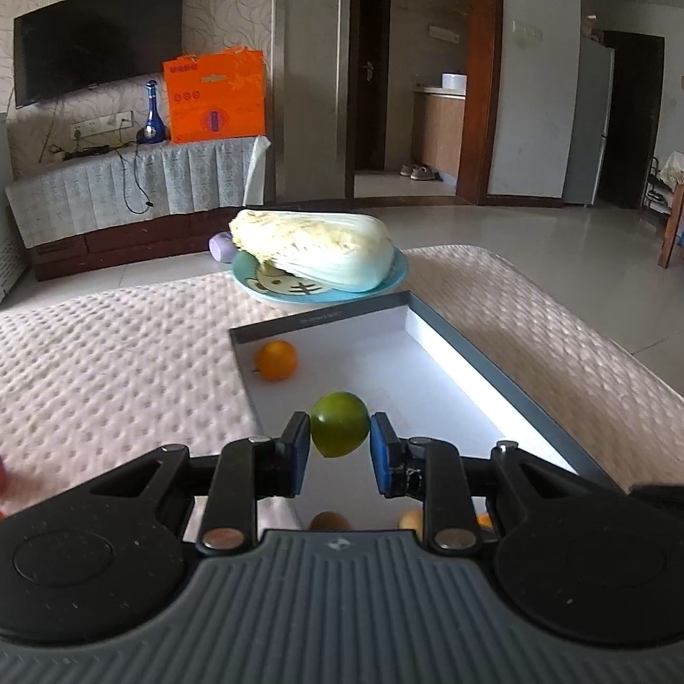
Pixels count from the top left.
depth of the cabbage
No need to be exact.
around 40 centimetres
Estimate the distance between the camera and the blue plate. No need to be exact.
around 46 centimetres
The cabbage: how wide? No need to be exact.
around 7 centimetres
